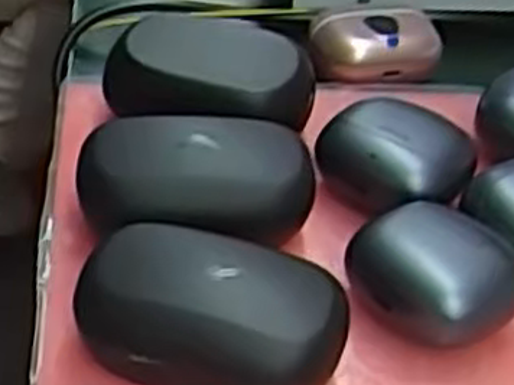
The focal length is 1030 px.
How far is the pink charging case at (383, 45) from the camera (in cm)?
48.2
